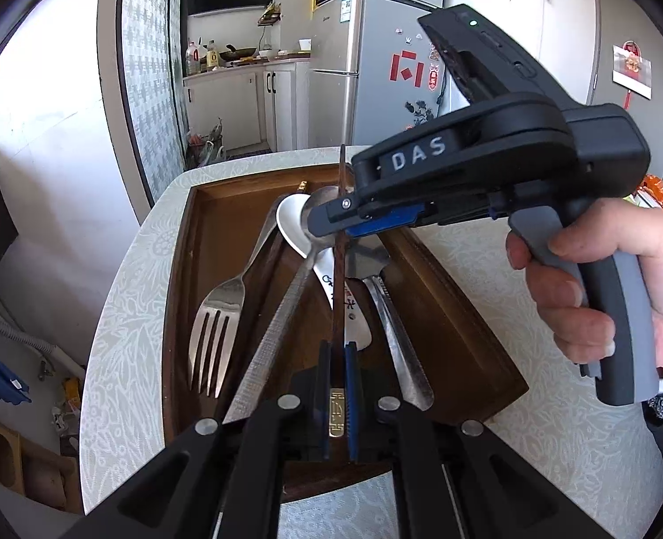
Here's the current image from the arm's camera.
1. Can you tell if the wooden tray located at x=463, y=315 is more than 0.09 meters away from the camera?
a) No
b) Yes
b) Yes
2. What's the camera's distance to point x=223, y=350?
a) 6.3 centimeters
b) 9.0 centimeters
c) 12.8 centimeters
c) 12.8 centimeters
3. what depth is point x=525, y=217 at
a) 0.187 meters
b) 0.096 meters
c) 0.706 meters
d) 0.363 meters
b) 0.096 meters
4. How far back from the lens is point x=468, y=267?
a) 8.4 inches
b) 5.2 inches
a) 8.4 inches
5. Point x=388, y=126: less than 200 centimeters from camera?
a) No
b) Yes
b) Yes
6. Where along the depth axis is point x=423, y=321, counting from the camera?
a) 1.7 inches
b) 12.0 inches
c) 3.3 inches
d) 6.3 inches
d) 6.3 inches
